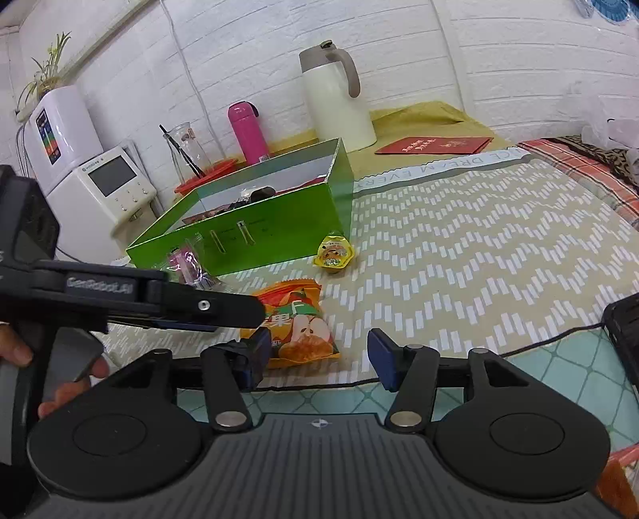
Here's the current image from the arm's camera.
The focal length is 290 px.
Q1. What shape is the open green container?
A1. It is rectangular.

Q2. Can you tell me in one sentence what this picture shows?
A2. A black gripper, with a hand holding part of a device at the left, faces a cloth-covered surface holding an open box, a snack packet, a jug and other household items against a white brick wall.

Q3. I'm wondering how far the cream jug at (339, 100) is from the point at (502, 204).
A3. 44.4 centimeters

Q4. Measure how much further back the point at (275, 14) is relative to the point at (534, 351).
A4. 42.2 centimeters

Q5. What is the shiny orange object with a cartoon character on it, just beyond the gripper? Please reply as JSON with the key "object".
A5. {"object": "snack packet"}

